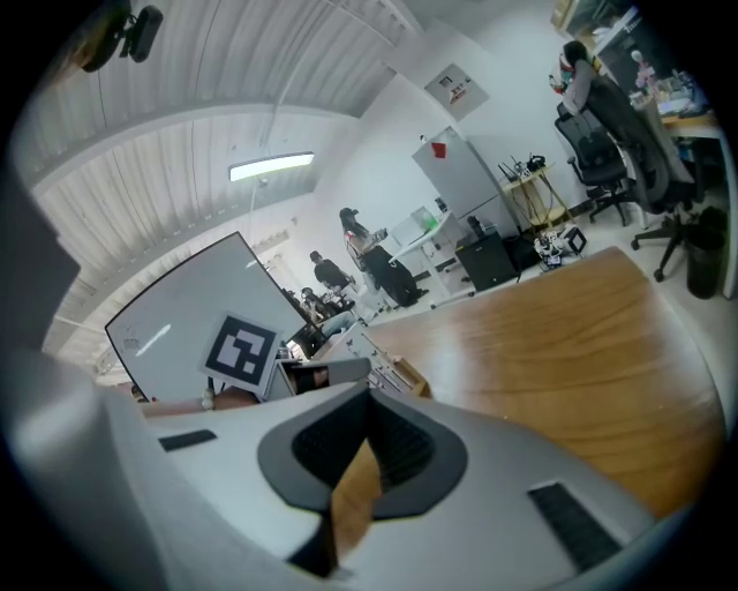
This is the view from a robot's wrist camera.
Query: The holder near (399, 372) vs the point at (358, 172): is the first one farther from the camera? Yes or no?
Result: No.
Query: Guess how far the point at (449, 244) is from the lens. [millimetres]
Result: Approximately 2422 mm.
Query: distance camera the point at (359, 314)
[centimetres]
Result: Approximately 318.2 cm.
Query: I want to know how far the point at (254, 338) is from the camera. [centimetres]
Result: Approximately 14.1 cm.
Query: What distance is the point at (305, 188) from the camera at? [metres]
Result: Approximately 3.232 m.
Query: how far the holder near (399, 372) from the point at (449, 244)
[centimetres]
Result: Approximately 261.4 cm.
